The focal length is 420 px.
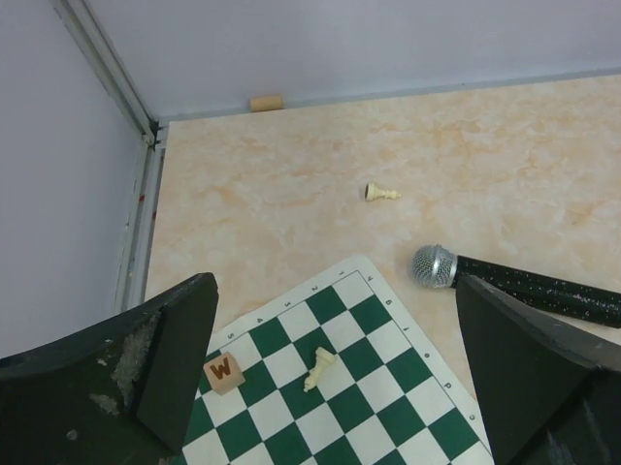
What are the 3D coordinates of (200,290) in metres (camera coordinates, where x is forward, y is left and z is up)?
(0.134, 0.035, -0.018)

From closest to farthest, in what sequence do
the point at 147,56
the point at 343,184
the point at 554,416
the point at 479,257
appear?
the point at 554,416, the point at 479,257, the point at 343,184, the point at 147,56

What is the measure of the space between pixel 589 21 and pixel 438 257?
47.1 centimetres

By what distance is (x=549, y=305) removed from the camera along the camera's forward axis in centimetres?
43.9

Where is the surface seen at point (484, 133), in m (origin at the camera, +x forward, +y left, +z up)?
(0.609, -0.260, 0.148)

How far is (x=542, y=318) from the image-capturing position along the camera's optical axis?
0.322ft

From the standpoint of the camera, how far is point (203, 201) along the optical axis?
0.59m

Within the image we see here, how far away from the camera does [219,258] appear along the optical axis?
0.54 meters

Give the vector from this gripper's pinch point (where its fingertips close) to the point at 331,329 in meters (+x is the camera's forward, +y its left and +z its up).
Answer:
(0.327, -0.016, -0.091)

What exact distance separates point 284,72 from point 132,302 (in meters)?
0.40

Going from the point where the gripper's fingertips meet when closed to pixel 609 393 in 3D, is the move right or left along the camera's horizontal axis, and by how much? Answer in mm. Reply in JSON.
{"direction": "right", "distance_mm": 38}

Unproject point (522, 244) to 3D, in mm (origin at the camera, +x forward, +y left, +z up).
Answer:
(508, -265, -15)

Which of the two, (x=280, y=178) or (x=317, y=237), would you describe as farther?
(x=280, y=178)

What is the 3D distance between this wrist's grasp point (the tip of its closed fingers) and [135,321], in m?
0.07

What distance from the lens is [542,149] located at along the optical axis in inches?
22.94

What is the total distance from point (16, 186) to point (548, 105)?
704mm

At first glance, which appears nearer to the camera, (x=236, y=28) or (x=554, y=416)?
(x=554, y=416)

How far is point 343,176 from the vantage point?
591mm

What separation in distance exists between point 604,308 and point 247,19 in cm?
56.8

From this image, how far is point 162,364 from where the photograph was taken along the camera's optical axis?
10.7cm

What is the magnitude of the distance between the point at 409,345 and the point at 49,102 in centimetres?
48.9

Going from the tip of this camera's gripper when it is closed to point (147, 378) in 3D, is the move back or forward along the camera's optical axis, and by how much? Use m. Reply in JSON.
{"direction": "back", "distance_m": 0.050}

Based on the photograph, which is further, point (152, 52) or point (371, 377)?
point (152, 52)

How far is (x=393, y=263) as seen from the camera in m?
0.51

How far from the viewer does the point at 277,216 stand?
0.57m

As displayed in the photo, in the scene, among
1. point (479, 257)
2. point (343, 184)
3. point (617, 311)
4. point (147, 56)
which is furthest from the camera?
point (147, 56)

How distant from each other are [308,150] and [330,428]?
37.9cm
